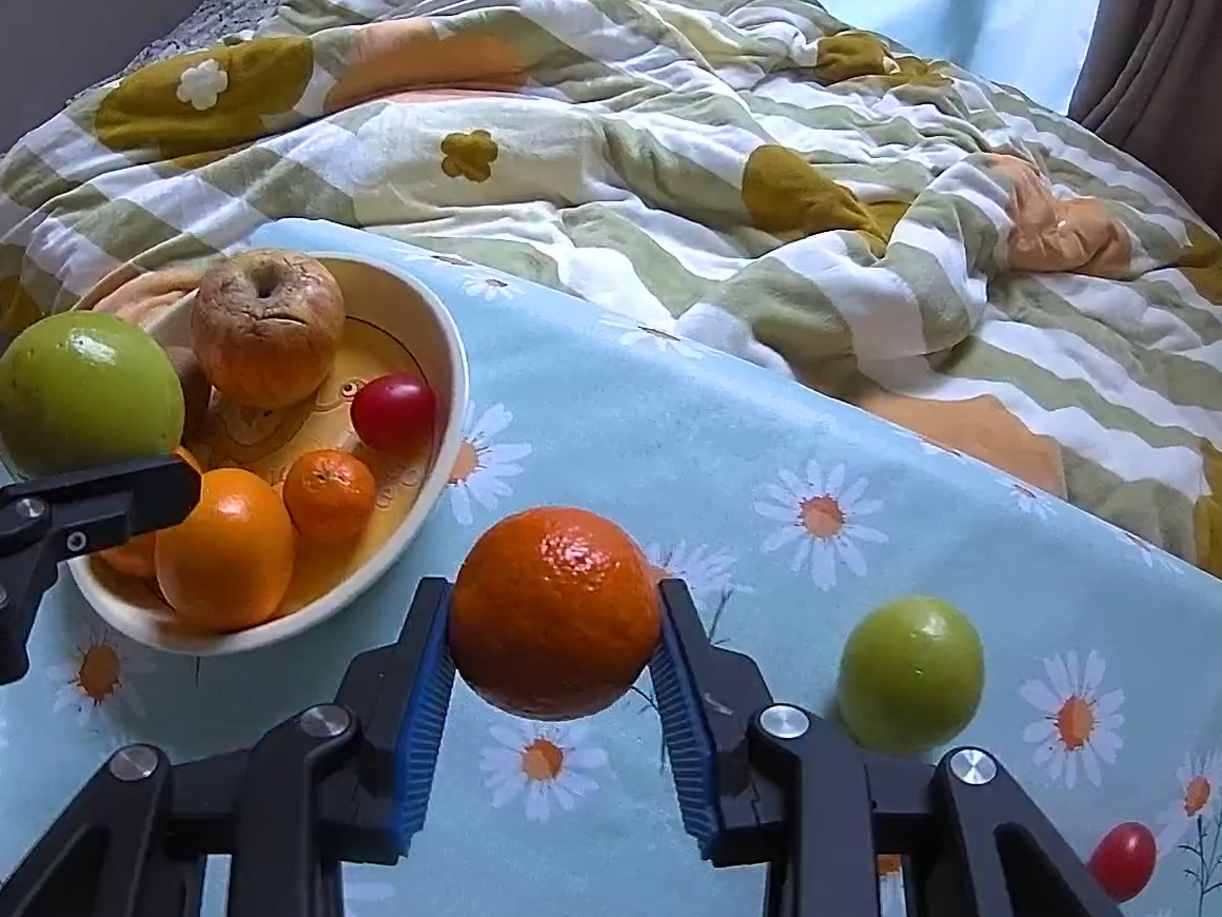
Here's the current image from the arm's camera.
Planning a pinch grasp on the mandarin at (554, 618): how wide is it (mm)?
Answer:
~35 millimeters.
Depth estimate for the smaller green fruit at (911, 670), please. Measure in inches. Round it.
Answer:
~6 inches.
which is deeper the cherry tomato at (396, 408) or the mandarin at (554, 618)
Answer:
The cherry tomato.
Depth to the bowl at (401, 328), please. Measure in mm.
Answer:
~290 millimeters.
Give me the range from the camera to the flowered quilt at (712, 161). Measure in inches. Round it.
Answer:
~24 inches.
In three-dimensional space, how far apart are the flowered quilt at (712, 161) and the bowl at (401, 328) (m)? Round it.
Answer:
~0.45 meters.
